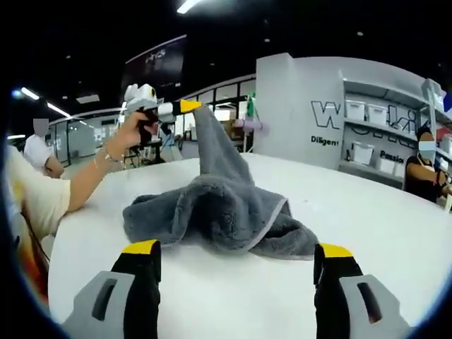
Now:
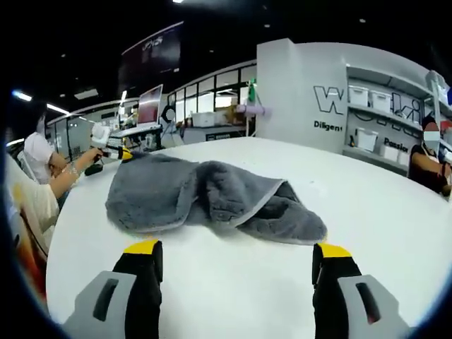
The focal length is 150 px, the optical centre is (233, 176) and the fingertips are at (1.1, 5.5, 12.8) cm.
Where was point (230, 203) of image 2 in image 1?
[230, 221]
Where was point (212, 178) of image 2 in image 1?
[212, 194]
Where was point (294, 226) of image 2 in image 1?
[293, 246]
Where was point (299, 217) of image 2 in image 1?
[298, 236]
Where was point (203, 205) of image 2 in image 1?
[204, 220]
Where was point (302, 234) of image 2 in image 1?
[300, 252]
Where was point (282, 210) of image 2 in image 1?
[283, 228]
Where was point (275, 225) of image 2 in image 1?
[276, 244]
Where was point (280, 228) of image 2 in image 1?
[280, 247]
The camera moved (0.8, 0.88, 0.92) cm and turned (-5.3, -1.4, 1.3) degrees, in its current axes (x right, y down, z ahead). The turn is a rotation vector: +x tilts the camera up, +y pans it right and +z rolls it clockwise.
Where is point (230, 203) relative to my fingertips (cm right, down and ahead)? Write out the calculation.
Match in image 1: (230, 221)
Lens distortion: small
Without the rotation = (230, 221) rotated by (5.3, 1.4, -1.3) degrees = (235, 206)
Disparity in x = 235 - 230 = 5 px, too small to triangulate
Depth by eye ≈ 19.6 cm
Right of the camera ≈ -0.4 cm
Down from the camera ≈ 3.7 cm
From the fingertips = (right, down, depth) - fingertips = (-0.4, 3.7, 19.6) - (1.1, 5.5, 12.8) = (-1.5, -1.8, 6.8) cm
Would closing now pinch that exact spot? no
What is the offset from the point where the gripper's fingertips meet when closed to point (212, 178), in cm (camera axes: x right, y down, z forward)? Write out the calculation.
Match in image 1: (212, 194)
Lens distortion: small
Without the rotation = (212, 194) rotated by (5.3, 1.4, -1.3) degrees = (216, 180)
Disparity in x = 216 - 212 = 4 px, too small to triangulate
Depth by eye ≈ 22.4 cm
Right of the camera = (x - centre x) × depth / focal length = (212 - 233) × 22.4 / 150 = -3.1 cm
Down from the camera = (y - centre y) × depth / focal length = (178 - 176) × 22.4 / 150 = 0.3 cm
From the fingertips = (right, down, depth) - fingertips = (-3.1, 0.3, 22.4) - (1.1, 5.5, 12.8) = (-4.2, -5.2, 9.6) cm
Would closing now pinch that exact spot? no
